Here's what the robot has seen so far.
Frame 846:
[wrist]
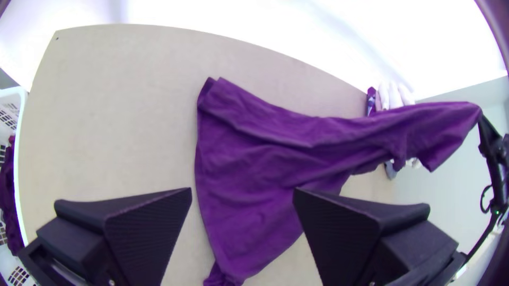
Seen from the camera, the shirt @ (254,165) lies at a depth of 12.0 inches.
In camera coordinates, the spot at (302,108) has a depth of 15.1 inches.
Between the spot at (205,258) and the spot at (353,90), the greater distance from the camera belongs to the spot at (353,90).
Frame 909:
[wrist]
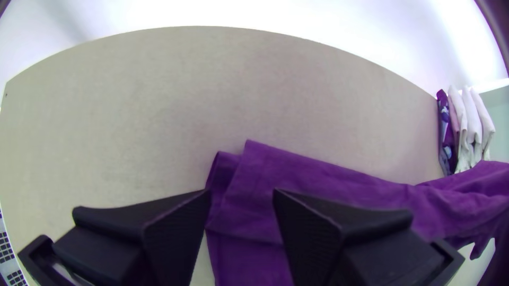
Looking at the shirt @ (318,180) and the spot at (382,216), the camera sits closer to the spot at (382,216).
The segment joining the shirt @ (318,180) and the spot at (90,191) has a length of 7.8 inches.
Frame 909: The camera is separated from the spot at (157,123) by 5.2 inches.
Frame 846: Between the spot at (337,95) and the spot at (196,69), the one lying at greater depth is the spot at (337,95).
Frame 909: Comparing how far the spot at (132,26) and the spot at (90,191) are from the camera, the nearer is the spot at (90,191).
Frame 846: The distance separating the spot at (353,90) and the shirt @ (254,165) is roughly 17.8 inches.
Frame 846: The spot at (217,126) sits 11.7 inches from the camera.
